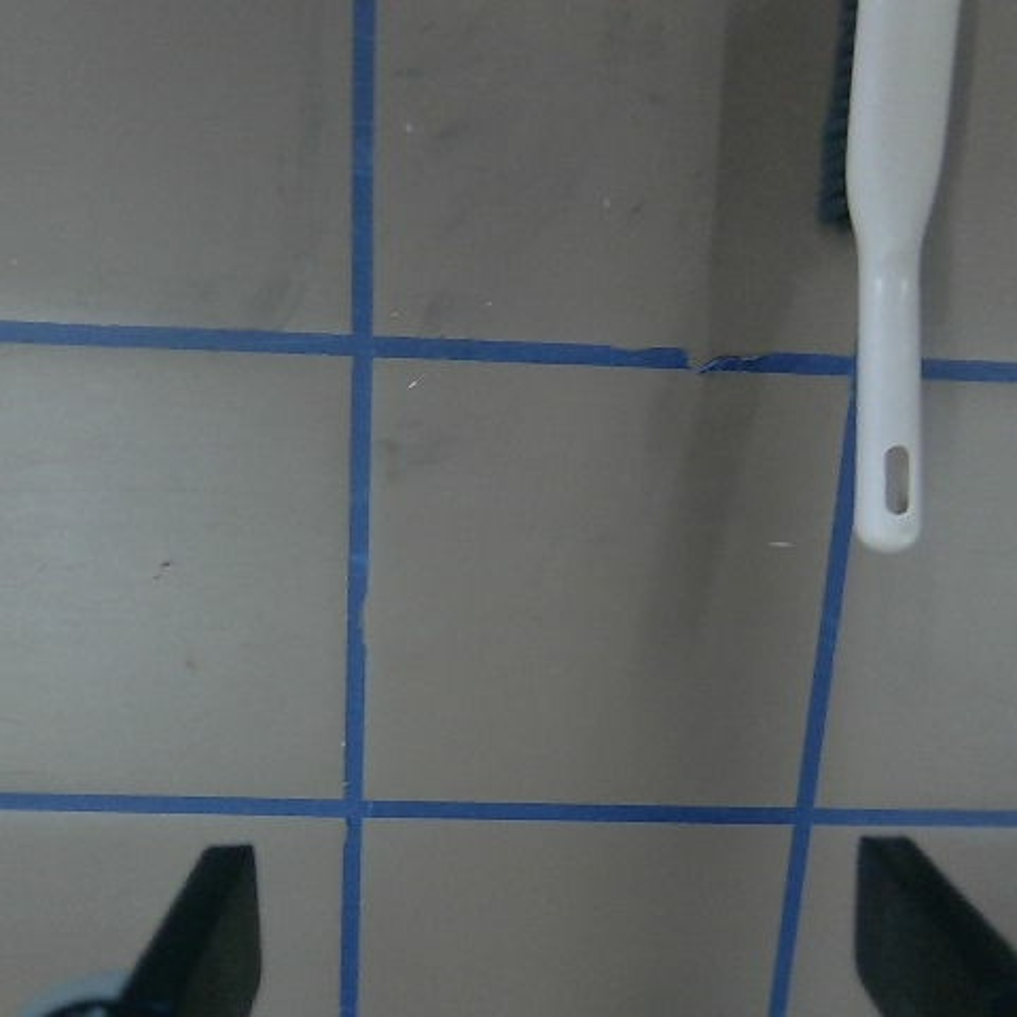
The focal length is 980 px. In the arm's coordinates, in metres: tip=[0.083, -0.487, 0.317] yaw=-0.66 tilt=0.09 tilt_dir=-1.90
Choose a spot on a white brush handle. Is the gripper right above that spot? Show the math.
White brush handle: pixel (905, 37)
Where the gripper would land: (487, 513)
Error right in the image: about 0.166 m
Error up in the image: about 0.201 m
Image right, in the arm's axes = (cos(yaw), sin(yaw)) = (cos(-0.66), sin(-0.66)) = (0.790, -0.613)
Image up, in the arm's axes = (-sin(yaw), cos(yaw)) = (0.613, 0.790)
Move = error right * image right + error up * image up = 0.166 * (0.790, -0.613) + 0.201 * (0.613, 0.790) = (0.254, 0.057) m
Goal = tip + move = (0.083, -0.487) + (0.254, 0.057) = (0.337, -0.430) m
Length of the move = sqrt(0.254^2 + 0.057^2) = 0.260 m
Lined up (within 0.02 m)? 0.260 >= 0.02, so no
